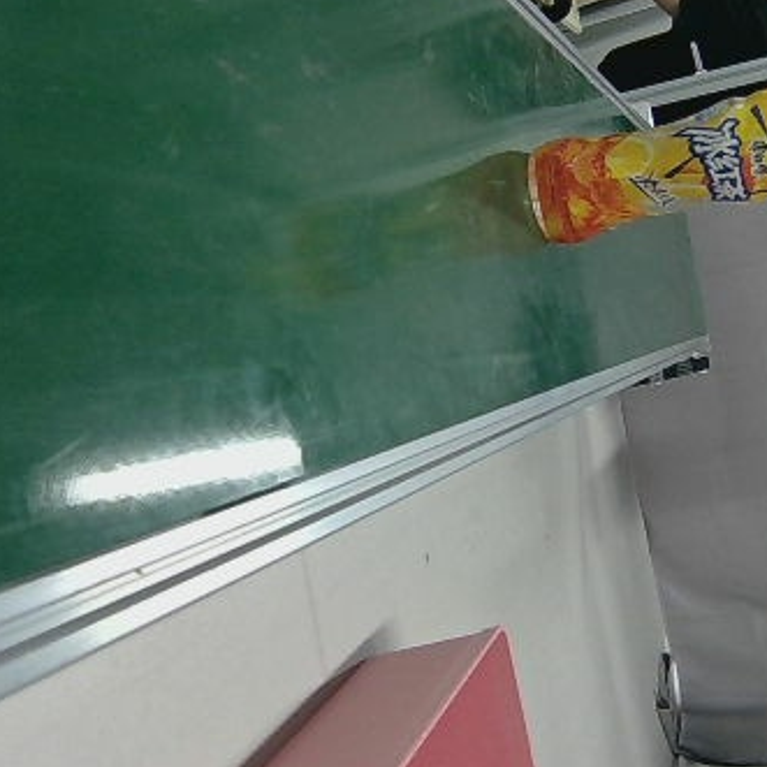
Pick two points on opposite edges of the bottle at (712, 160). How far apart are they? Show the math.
Real span ≈ 5.5 cm
Edges: (702, 113), (722, 201)
Span in the image = √((722 − 702)² + (201 − 113)²) = 90 px
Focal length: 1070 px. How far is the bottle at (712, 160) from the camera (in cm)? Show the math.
Distance = focal length × real span ÷ span in the image = 1070 × 5.5 ÷ 90 = 65.4 cm
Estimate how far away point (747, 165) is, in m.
0.640
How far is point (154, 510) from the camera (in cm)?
23.4
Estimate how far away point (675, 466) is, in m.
1.769
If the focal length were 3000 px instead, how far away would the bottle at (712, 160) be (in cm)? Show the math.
Distance = focal length × real span ÷ span in the image = 3000 × 5.5 ÷ 90 = 183.3 cm
